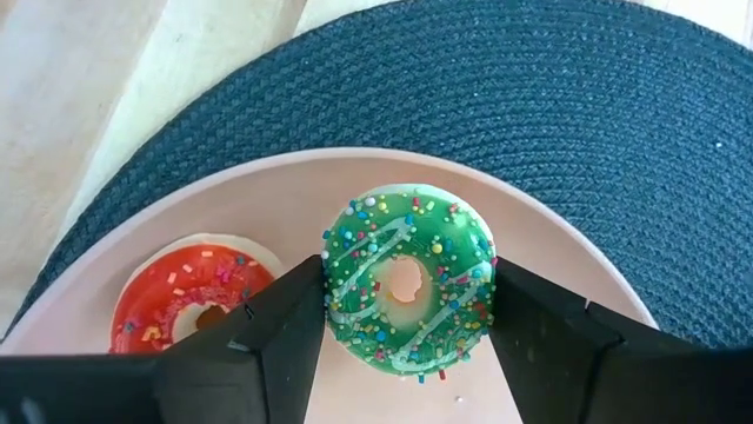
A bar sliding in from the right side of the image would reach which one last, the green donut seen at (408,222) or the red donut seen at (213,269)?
The red donut.

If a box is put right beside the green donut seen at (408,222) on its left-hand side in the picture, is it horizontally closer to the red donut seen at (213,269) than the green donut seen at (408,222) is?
Yes.

